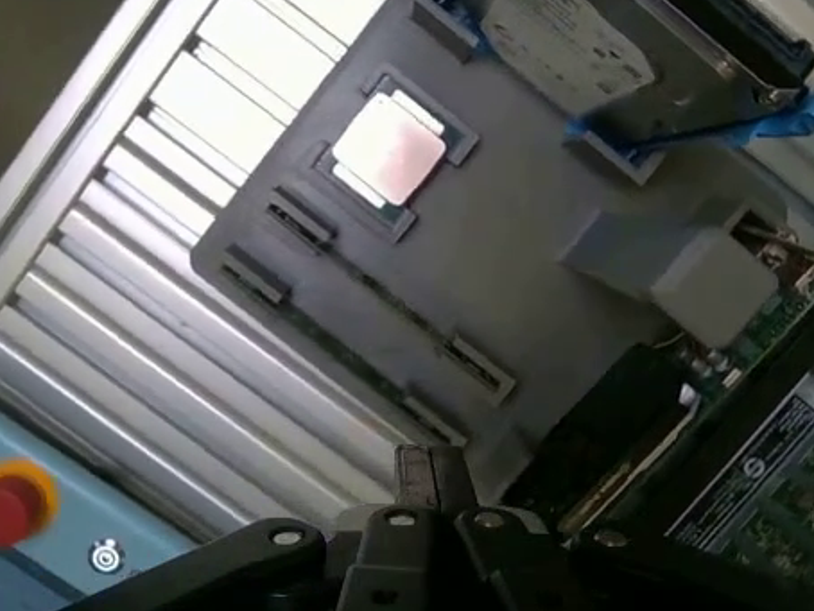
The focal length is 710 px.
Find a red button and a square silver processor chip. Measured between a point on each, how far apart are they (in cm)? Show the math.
Red button: pixel (8, 509), depth ≈ 30.7 cm
Square silver processor chip: pixel (389, 147), depth ≈ 32.6 cm
Offset across the image ≈ 23.3 cm
Depth offset = 32.6 - 30.7 = 1.9 cm
Straight-line distance = √(offset across the image² + depth offset²) = √(23.3² + 1.9²) = 23.4 cm
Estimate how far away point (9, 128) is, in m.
1.195
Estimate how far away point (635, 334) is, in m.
0.345
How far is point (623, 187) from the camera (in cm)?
33.9
